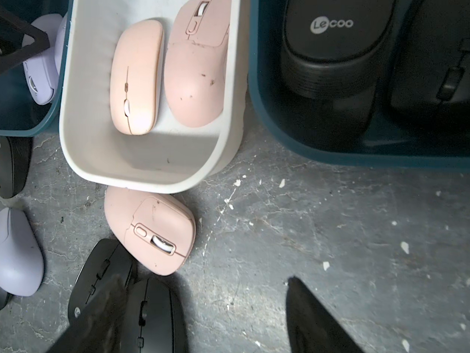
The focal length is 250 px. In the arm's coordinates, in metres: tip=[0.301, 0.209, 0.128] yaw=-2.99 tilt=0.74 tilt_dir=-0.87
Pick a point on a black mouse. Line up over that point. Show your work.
Black mouse: at (158, 323)
Where the gripper would land: (272, 234)
Error right in the picture ~ -0.093 m
Error up in the picture ~ -0.073 m
Picture right, in the arm's axes = (cos(yaw), sin(yaw)) = (cos(-2.99), sin(-2.99)) = (-0.989, -0.151)
Picture up, in the arm's axes = (-sin(yaw), cos(yaw)) = (0.151, -0.989)
Move = error right * picture right + error up * picture up = -0.093 * (-0.989, -0.151) + (-0.073) * (0.151, -0.989) = (0.081, 0.086) m
Target = tip + move = (0.301, 0.209) + (0.081, 0.086) = (0.382, 0.295) m
Length of the move = sqrt(0.081**2 + 0.086**2) = 0.118 m
Already lined up (within 0.02 m)? 0.118 >= 0.02, so no
